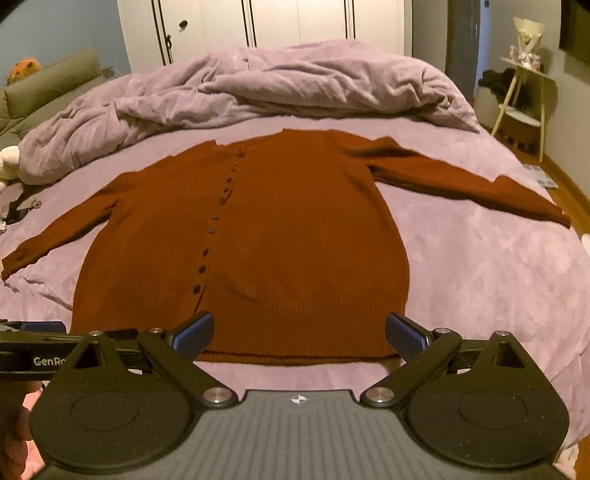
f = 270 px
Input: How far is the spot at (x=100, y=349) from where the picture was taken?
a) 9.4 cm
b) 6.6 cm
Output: b)
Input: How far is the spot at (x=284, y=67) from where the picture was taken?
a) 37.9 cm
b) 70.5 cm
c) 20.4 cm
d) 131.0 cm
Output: b)
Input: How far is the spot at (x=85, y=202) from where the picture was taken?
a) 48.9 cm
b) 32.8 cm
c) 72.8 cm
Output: a)
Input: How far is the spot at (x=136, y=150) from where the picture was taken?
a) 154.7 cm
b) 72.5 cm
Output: b)
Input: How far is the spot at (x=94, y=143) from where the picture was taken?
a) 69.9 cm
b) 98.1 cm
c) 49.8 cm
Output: a)
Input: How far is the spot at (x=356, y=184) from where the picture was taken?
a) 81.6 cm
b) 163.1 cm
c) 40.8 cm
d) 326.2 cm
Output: c)
